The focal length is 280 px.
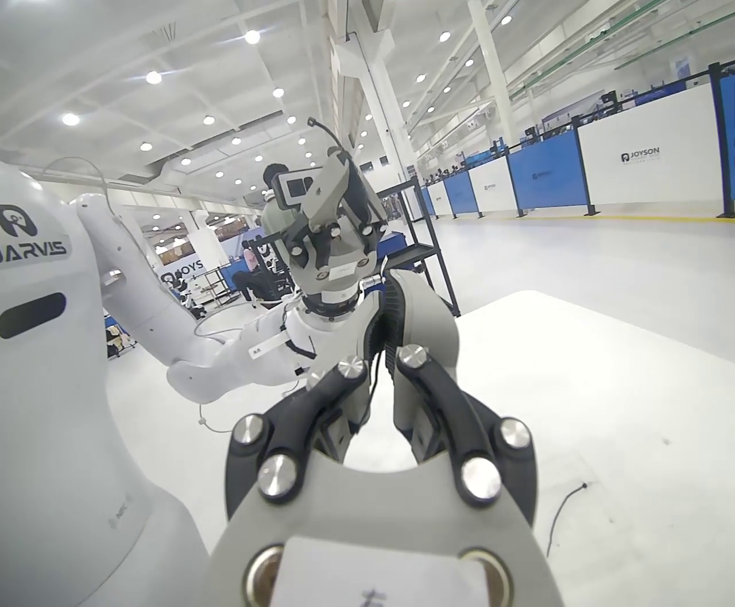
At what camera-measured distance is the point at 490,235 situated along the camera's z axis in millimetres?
4054

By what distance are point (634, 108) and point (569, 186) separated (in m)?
1.05

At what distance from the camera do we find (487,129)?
17.178 feet

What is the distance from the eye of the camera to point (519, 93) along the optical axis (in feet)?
15.75

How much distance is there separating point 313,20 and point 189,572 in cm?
529.4

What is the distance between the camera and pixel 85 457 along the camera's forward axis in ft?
0.83

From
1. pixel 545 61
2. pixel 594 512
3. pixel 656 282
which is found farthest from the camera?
pixel 545 61

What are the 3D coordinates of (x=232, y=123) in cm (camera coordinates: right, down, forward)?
(-262.4, -314.3, 497.6)

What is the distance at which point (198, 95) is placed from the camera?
3.92 metres

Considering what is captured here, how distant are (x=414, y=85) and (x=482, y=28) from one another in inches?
82.80

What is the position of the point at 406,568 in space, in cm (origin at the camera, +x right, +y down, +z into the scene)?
(0.6, 4.9, 4.5)

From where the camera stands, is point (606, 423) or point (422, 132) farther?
point (422, 132)

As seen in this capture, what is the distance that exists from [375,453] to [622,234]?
10.594 feet

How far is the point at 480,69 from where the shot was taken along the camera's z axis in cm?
515.2

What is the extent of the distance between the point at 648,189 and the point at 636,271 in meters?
1.37

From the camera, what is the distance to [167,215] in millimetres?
5467

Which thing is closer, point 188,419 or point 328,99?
point 188,419

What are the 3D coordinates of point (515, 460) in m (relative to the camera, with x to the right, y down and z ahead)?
(0.035, 0.041, 0.064)

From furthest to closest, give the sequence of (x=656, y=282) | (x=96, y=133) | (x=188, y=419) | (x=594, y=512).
(x=96, y=133)
(x=188, y=419)
(x=656, y=282)
(x=594, y=512)

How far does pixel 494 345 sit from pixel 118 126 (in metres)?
5.70

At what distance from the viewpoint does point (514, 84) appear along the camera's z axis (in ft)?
16.00

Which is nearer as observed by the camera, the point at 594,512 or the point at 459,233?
the point at 594,512

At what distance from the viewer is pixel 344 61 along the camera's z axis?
4.00 metres
